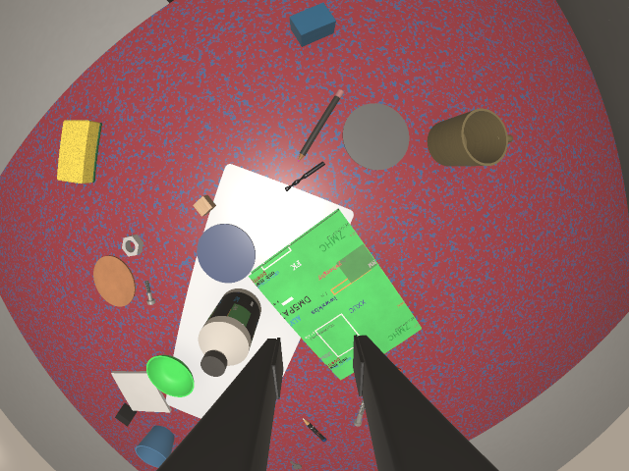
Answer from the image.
The camera is separated from the cube at (204, 205) by 411 millimetres.
The camera is separated from the mug at (478, 138) by 381 millimetres.
The camera is separated from the coaster at (226, 253) by 444 millimetres.
The camera is separated from the book at (334, 293) by 443 millimetres.
The camera is separated from the bottle at (229, 331) by 343 millimetres.
The camera is separated from the pen at (320, 124) by 405 millimetres.
The camera's distance to the surface at (301, 413) comes out to 520 millimetres.
The surface at (416, 241) is at a depth of 452 millimetres.
